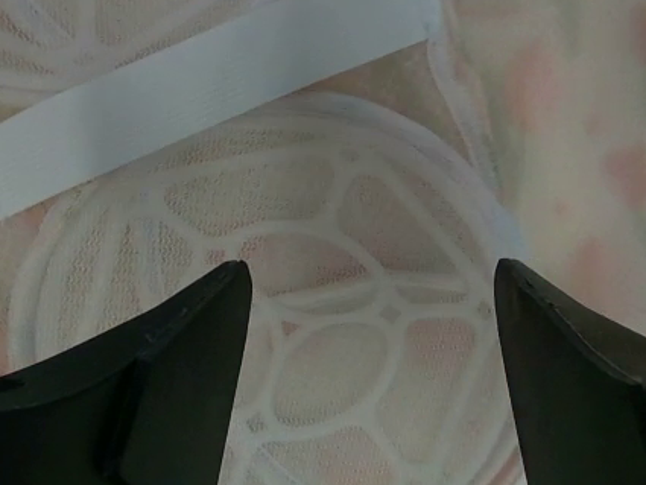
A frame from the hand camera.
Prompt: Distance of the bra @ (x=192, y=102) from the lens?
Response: Around 0.179 meters.

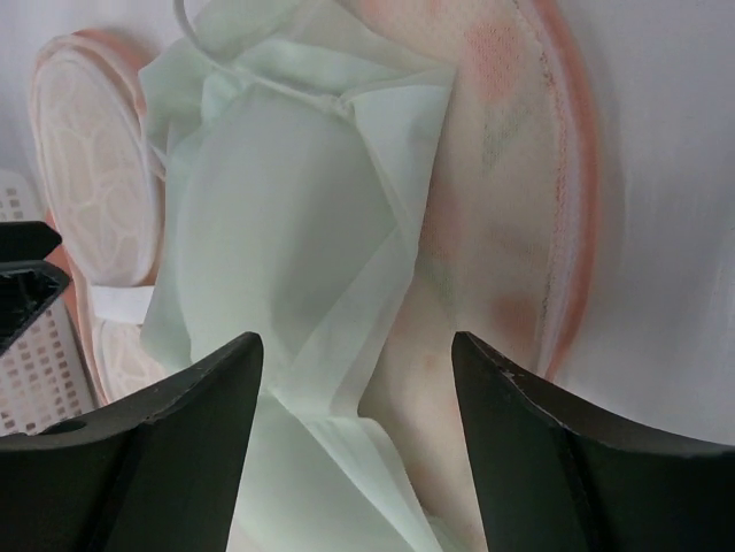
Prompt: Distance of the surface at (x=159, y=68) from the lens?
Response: Around 0.214 meters.

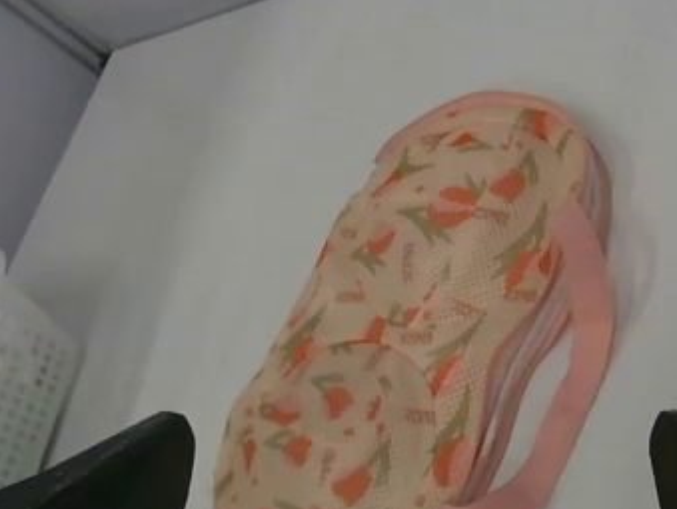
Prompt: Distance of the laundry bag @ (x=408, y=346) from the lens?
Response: Around 0.436 meters.

